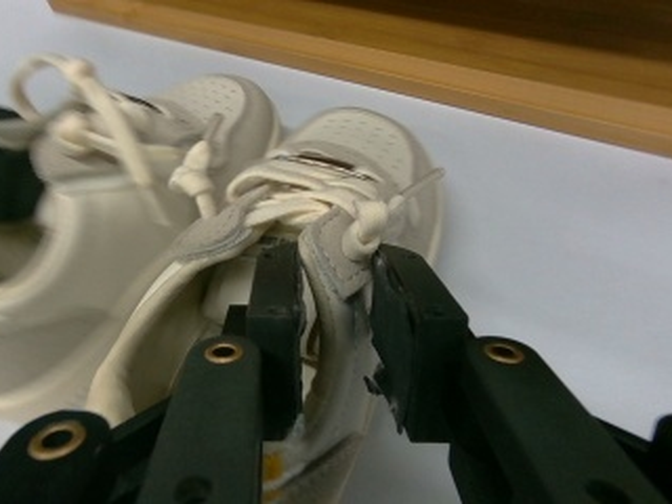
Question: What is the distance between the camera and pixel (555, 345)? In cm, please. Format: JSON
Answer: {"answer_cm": 15.9}

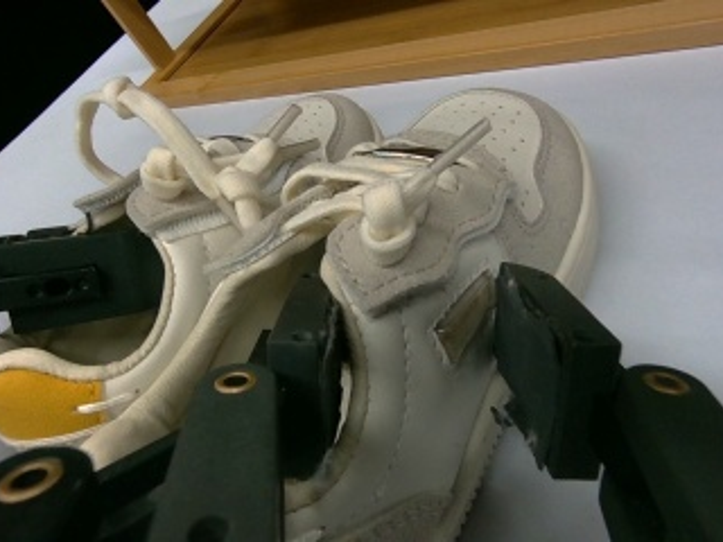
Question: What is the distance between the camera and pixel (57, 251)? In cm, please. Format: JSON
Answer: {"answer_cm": 11.1}

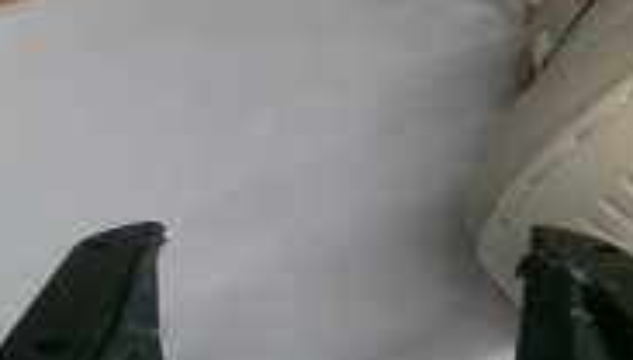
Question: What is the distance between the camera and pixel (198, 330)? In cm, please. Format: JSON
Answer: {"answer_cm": 14.8}

